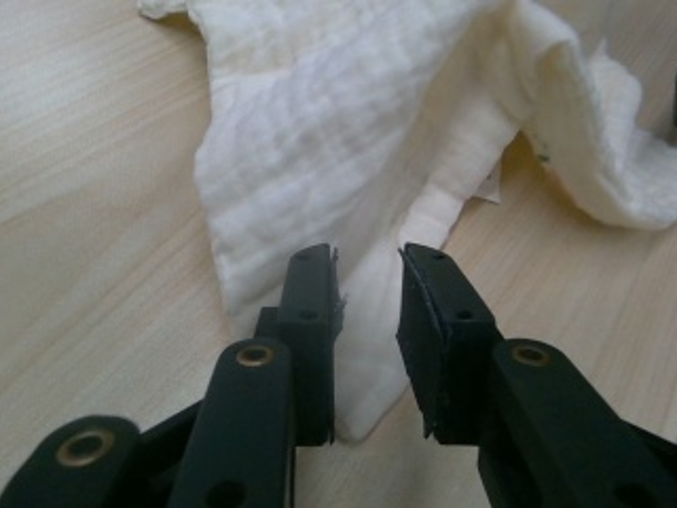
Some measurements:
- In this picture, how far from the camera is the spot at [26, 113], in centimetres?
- 15.2 centimetres
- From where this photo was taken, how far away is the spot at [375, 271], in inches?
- 4.7 inches
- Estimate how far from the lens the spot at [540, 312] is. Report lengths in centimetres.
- 14.3 centimetres
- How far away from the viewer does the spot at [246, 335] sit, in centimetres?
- 10.9 centimetres
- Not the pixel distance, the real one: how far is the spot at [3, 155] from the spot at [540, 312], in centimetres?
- 17.6 centimetres
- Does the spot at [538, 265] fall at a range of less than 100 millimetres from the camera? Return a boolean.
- false
